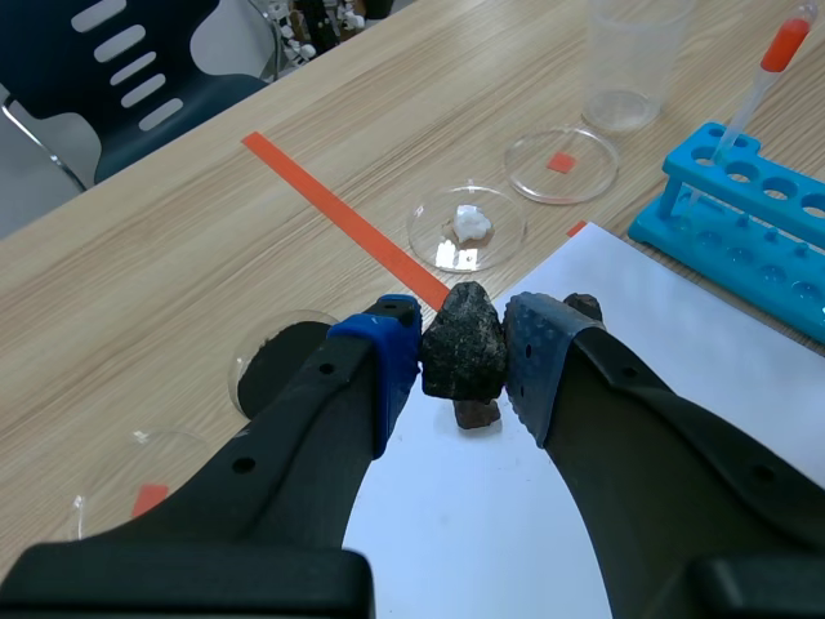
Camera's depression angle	54 deg
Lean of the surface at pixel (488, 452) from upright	90 deg
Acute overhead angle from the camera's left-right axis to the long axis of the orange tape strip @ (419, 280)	50 deg
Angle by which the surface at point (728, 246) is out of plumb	86 deg
